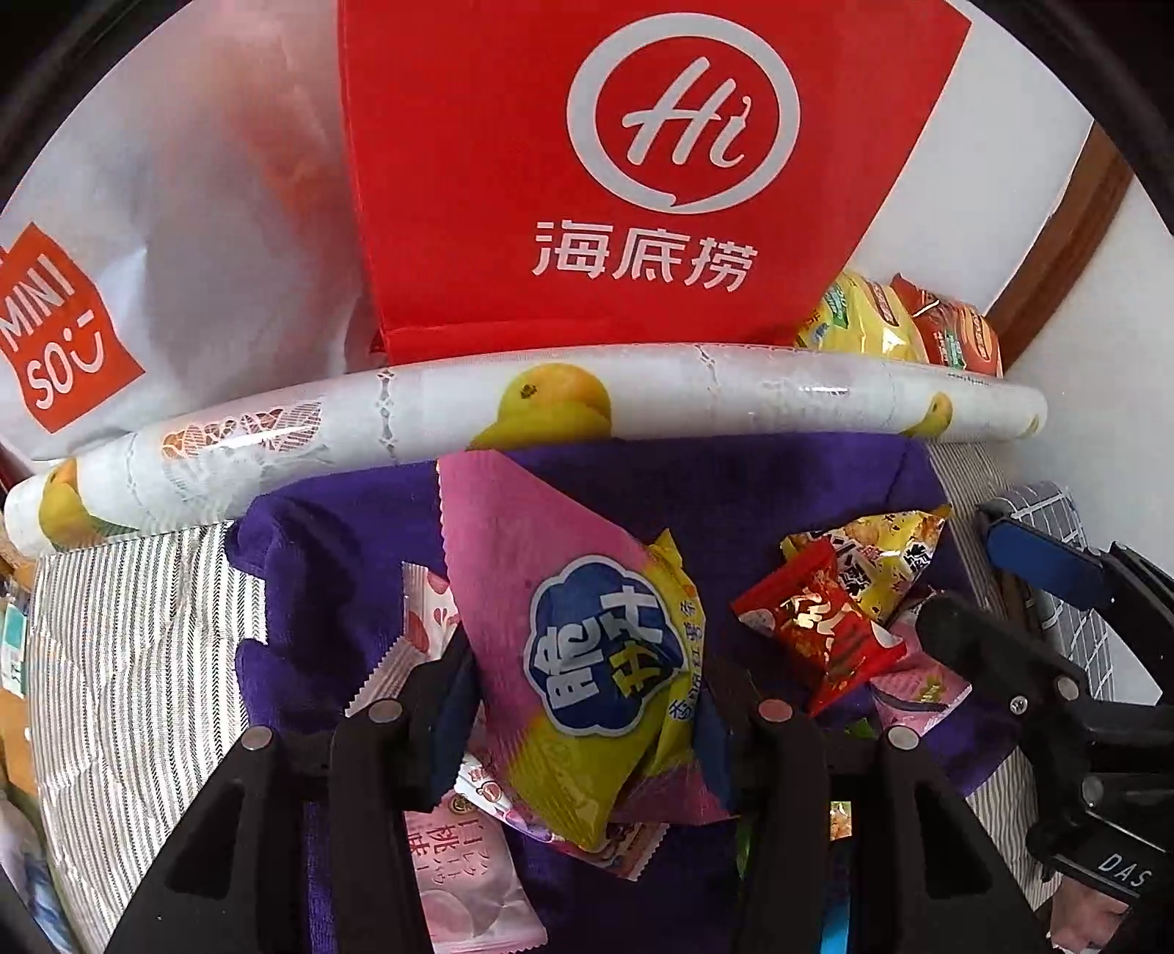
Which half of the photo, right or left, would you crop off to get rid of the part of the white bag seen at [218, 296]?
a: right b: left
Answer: b
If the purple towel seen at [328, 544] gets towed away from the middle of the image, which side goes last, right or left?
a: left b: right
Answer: b
